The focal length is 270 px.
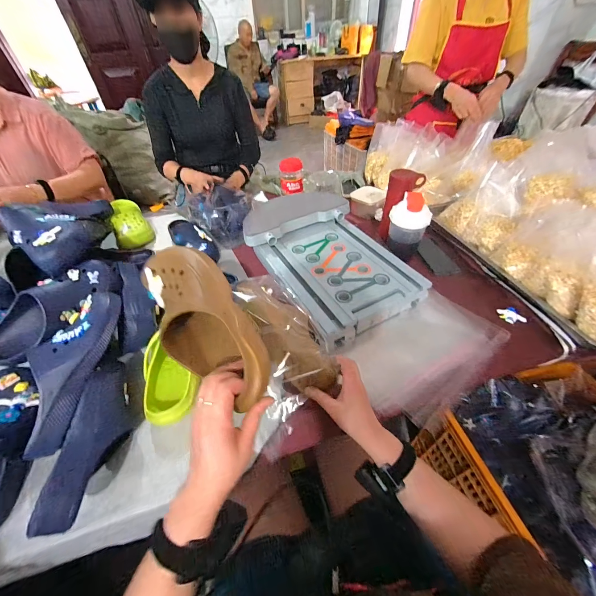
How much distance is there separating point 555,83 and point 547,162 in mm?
1963

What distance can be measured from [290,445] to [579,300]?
635 millimetres

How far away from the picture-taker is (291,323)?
50.8 cm

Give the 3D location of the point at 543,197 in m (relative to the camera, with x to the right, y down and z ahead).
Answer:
(0.612, -0.250, 0.676)

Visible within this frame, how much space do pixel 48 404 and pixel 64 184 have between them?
95.5 cm

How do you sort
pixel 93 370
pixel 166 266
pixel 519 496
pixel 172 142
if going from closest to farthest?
pixel 166 266
pixel 93 370
pixel 519 496
pixel 172 142

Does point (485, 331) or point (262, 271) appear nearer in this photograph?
point (485, 331)

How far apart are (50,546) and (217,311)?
47.8cm

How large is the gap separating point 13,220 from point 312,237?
704 mm

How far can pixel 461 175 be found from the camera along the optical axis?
893 millimetres

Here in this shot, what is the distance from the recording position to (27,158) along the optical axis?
3.309 feet

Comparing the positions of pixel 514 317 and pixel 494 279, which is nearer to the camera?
pixel 514 317

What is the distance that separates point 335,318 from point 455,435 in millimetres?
515

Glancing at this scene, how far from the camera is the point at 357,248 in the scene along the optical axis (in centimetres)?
74.5

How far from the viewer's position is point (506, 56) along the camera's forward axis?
3.696 feet

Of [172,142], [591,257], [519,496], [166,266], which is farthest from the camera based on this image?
[172,142]

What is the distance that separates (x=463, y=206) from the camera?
32.96 inches

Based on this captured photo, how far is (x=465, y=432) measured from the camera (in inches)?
28.81

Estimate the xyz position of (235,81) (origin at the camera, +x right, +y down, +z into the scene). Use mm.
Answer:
(-252, -878, 1098)

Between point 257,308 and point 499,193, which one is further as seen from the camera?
point 499,193

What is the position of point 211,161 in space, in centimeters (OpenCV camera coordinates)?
(-39.5, -62.6, 124.0)

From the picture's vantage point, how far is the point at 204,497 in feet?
0.93

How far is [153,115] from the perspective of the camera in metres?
1.09
